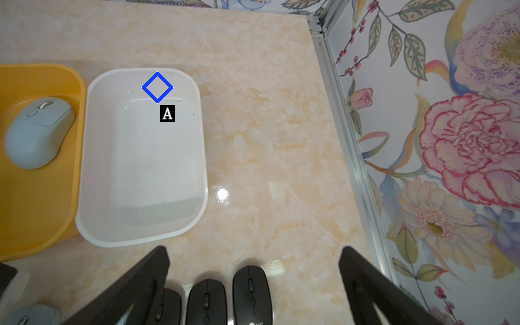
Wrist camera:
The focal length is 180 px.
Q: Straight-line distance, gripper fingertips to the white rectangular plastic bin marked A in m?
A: 0.336 metres
